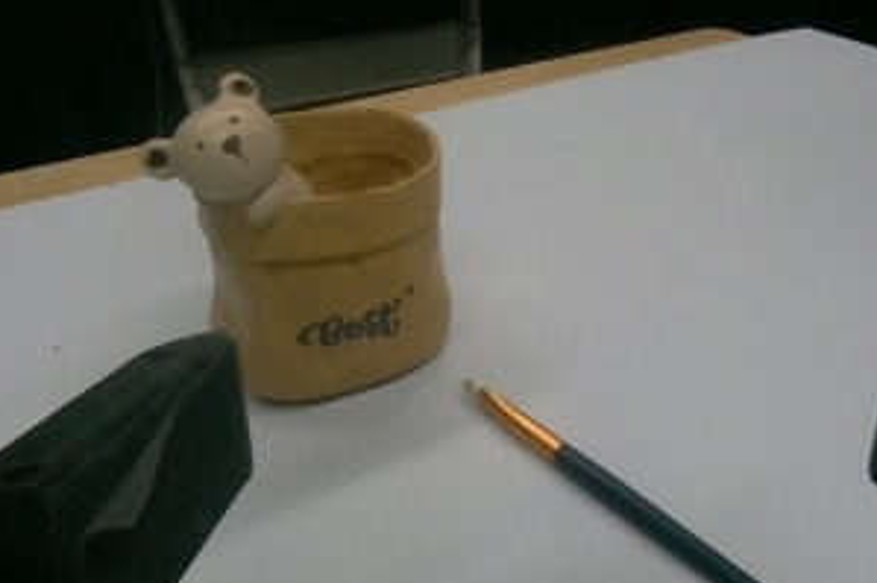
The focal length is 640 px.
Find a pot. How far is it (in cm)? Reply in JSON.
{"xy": [329, 279], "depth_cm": 18.8}
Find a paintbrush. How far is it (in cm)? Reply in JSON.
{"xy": [667, 531], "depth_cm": 17.6}
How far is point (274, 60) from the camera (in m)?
1.555
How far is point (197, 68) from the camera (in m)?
1.470
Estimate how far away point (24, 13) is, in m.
1.214
